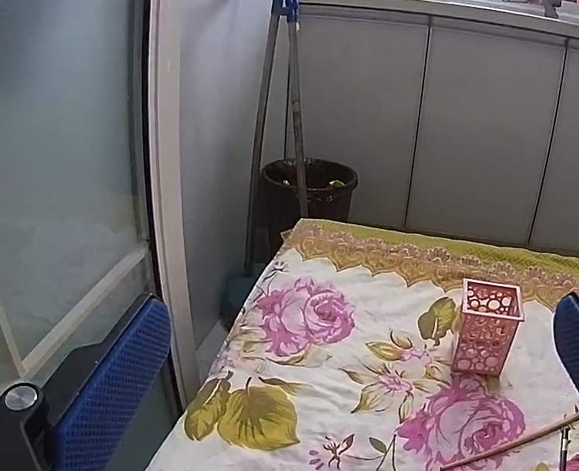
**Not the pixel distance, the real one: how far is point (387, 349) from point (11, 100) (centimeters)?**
Approximately 52.5 cm

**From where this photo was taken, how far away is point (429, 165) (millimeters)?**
Approximately 1357 mm

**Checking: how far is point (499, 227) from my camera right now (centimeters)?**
Approximately 138.0 cm

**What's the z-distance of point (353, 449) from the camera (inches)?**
Approximately 18.4 in

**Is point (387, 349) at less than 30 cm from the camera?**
No

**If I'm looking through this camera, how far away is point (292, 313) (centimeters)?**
Approximately 68.2 cm

